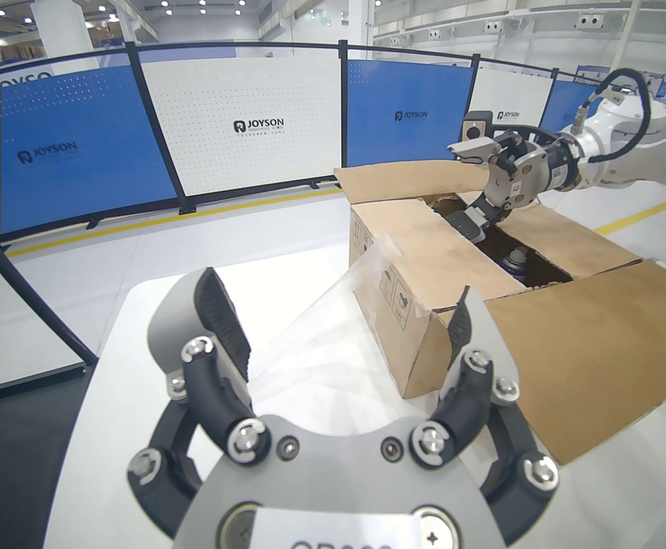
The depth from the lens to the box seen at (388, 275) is 0.28 meters.
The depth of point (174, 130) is 1.75 meters.
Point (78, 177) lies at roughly 1.65 meters from the camera.
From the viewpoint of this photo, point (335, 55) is 1.90 meters away.
